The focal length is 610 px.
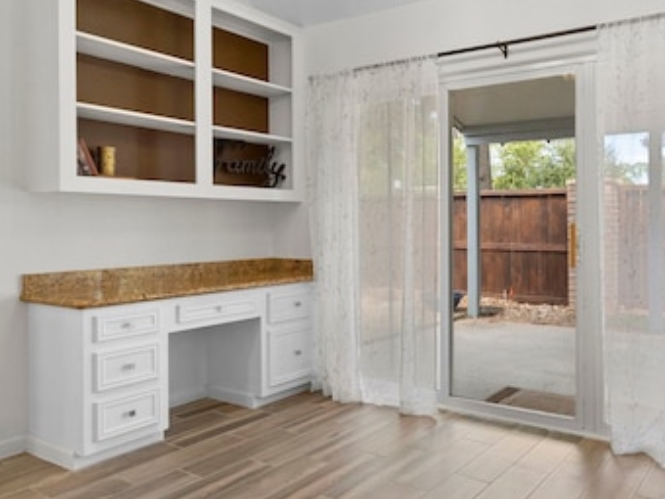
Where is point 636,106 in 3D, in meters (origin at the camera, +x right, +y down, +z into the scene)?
(1.53, -0.72, 2.84)

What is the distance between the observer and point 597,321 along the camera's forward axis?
315 centimetres

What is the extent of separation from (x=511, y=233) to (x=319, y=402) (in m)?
1.97

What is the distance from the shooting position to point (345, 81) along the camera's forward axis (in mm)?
4151

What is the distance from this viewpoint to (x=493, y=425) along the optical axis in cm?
349

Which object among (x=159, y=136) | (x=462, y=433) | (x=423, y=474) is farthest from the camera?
(x=159, y=136)

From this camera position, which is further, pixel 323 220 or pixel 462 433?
pixel 323 220

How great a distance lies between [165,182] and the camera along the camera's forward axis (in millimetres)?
3809

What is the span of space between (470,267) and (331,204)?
4.18 feet

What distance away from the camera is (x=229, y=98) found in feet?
14.6

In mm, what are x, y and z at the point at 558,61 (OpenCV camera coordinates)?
(1277, -1061, 3264)

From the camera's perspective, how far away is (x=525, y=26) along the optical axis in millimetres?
3377

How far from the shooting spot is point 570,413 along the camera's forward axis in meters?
3.48

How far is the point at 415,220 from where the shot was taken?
12.6ft

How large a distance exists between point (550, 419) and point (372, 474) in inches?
45.9

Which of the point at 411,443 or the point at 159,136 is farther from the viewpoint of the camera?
the point at 159,136

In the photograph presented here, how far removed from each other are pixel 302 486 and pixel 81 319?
1341mm

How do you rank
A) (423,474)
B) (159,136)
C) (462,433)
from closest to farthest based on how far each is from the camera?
(423,474)
(462,433)
(159,136)

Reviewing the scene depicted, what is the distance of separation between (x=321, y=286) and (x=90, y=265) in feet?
4.62

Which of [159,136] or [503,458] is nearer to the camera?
[503,458]

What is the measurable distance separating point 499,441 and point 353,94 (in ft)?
7.86

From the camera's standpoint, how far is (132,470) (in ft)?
10.4

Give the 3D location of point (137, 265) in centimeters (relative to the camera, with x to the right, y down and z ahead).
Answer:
(-116, 10, 400)
